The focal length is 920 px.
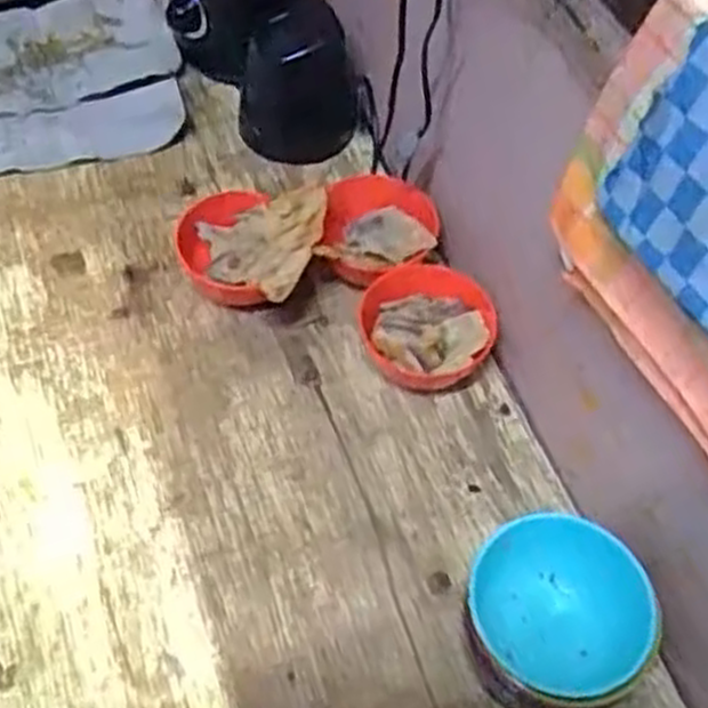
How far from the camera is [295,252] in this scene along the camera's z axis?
757 millimetres

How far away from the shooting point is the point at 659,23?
481mm

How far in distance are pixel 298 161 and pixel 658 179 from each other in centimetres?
51.5

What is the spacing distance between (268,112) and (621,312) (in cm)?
47.8

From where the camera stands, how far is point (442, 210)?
81.5cm

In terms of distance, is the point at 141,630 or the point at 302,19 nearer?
the point at 141,630

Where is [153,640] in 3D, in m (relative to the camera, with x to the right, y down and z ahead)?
(-0.139, 0.199, 0.642)

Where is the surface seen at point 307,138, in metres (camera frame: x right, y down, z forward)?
(-0.047, -0.216, 0.916)

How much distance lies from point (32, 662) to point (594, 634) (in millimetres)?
378

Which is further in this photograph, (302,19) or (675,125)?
(302,19)

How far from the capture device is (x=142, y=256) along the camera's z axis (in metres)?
0.827

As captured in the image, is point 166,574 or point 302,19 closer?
point 166,574

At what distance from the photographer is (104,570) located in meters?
0.667

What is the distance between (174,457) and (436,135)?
0.352 metres

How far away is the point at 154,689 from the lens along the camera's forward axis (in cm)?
62.5

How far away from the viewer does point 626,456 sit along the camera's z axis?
24.72 inches

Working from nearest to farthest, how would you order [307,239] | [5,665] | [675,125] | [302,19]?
1. [675,125]
2. [5,665]
3. [307,239]
4. [302,19]

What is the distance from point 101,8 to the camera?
994 millimetres

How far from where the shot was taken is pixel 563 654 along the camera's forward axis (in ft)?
1.994

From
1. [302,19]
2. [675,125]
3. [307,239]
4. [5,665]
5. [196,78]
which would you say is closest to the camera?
[675,125]

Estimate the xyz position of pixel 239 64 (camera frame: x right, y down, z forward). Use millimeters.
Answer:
(-120, -302, 948)

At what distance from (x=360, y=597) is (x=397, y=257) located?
287 millimetres

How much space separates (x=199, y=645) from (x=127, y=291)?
32.0 centimetres
